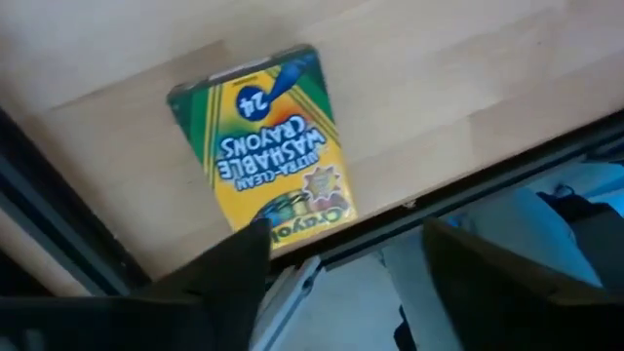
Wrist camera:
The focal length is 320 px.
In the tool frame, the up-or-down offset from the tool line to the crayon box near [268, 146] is 16 millimetres up.
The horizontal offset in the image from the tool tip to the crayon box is 34 millimetres left.
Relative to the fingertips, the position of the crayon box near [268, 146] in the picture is higher.
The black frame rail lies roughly 161 millimetres from the fingertips.
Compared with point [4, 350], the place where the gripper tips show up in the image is higher.
